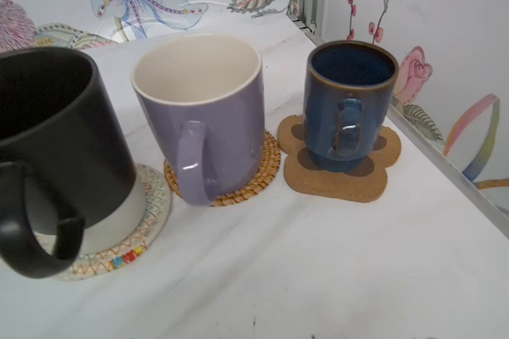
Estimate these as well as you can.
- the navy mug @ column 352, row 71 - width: 59 millimetres
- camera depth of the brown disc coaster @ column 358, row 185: 240 millimetres
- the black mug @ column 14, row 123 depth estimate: 183 millimetres
